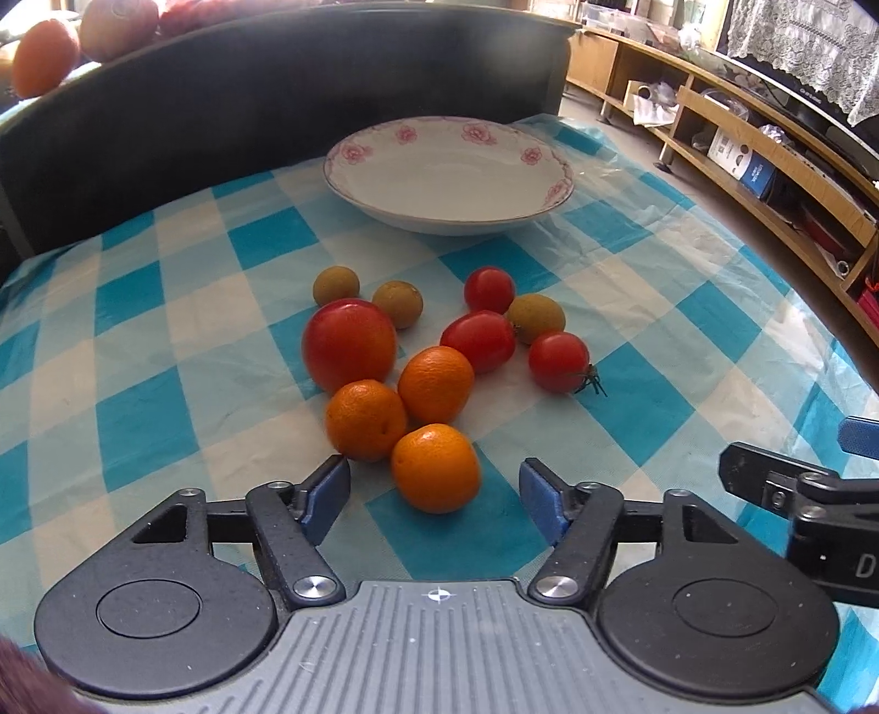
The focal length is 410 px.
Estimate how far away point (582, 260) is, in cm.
25.8
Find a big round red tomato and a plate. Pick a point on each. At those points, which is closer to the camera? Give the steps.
Big round red tomato: at (483, 335), depth ~ 18.6 cm
Plate: at (426, 174), depth ~ 30.2 cm
Comparison: 18.6 < 30.2
Answer: big round red tomato
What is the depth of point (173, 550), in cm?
6.3
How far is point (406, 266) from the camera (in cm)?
24.5
